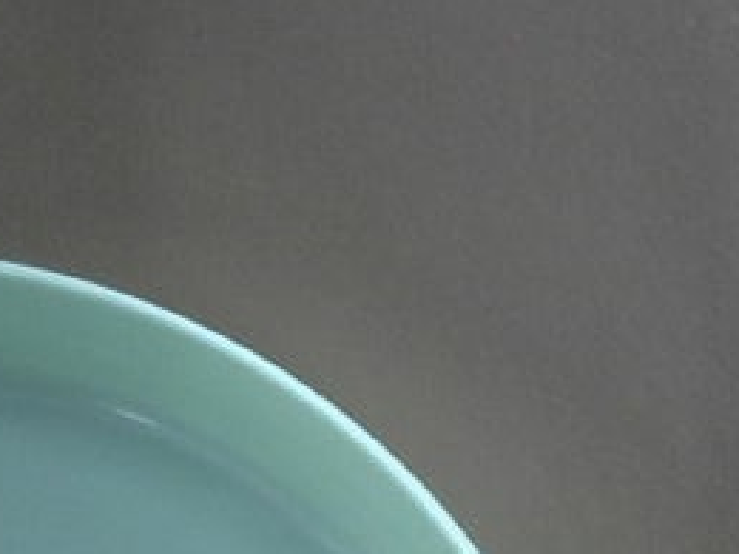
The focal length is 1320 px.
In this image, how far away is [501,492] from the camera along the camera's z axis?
164 mm

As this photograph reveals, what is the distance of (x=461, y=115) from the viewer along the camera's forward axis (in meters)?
0.172

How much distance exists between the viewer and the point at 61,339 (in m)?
0.167

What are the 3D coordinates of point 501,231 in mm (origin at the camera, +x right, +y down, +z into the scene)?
(17, -6, 169)

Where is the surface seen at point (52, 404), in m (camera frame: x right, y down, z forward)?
(-0.039, 0.016, 0.169)

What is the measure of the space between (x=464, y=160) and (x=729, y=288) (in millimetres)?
37

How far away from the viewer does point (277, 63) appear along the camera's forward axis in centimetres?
17.5

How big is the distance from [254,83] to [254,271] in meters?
0.024

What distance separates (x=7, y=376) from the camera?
16.9 centimetres

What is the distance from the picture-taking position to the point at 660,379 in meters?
0.164

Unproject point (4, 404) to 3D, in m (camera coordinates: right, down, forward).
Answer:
(-0.045, 0.016, 0.169)

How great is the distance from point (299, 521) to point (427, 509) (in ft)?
0.056

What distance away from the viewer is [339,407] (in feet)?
0.551

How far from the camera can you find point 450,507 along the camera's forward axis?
0.540 ft

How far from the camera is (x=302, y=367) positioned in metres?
0.169

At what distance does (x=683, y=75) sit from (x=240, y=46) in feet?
0.187

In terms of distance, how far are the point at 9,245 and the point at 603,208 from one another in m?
0.076

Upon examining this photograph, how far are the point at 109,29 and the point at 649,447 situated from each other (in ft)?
0.288
